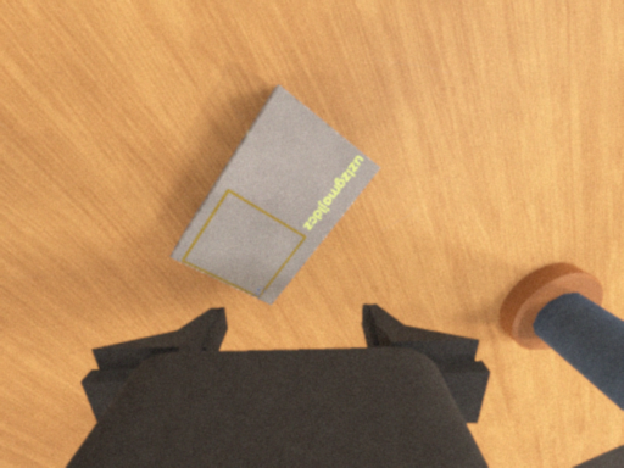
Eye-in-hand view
1. Which is more close to camera, the box at pixel [274, 200] or the surface at [399, 161]?
It's the box at pixel [274, 200].
2. Which of the surface at [287, 299] and the surface at [21, 73] is the camera farther from?
The more distant is the surface at [287, 299].
3. Along the viewing direction, how far away is the surface at [74, 9]?
Looks like 14.3cm.
4. please estimate depth for the surface at [427, 4]
Its depth is about 16.5cm.
